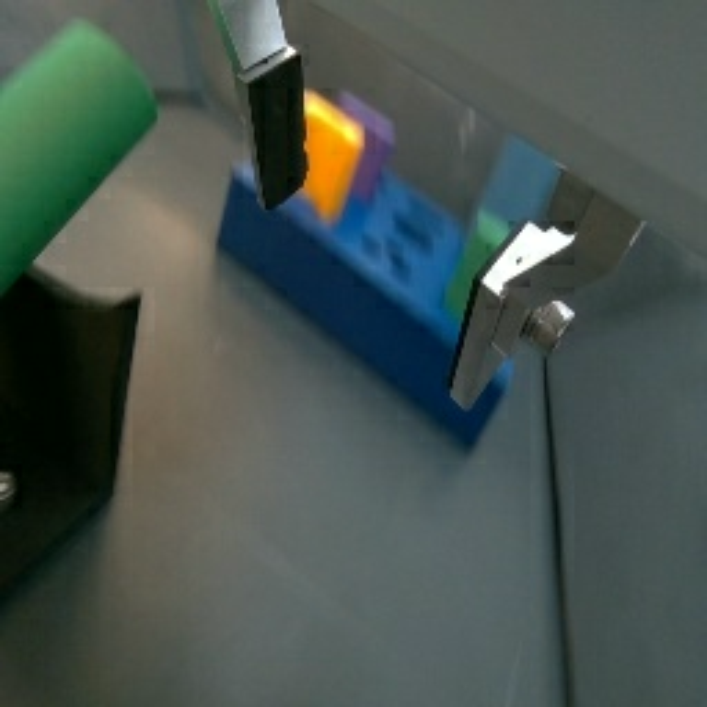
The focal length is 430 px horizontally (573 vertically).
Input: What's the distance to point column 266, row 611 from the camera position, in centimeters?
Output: Roughly 17.5 cm
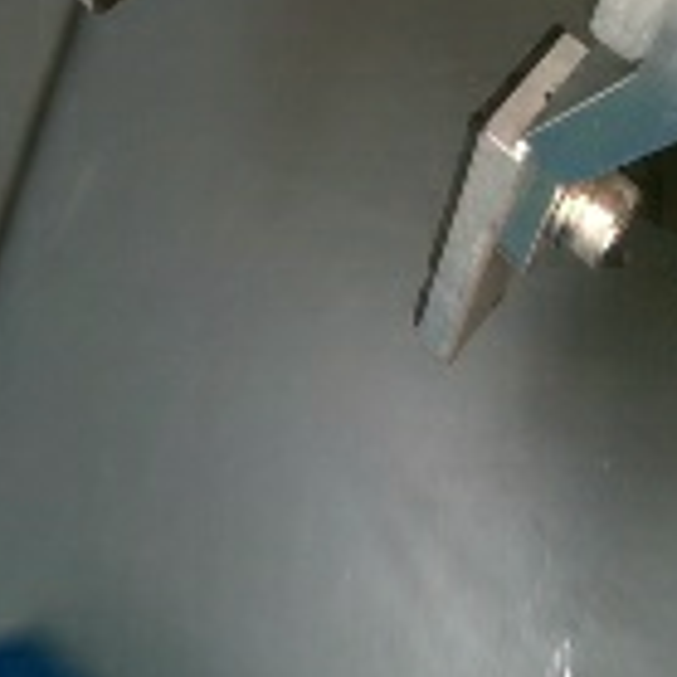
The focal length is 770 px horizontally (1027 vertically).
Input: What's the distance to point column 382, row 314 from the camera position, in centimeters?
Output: Roughly 25.4 cm
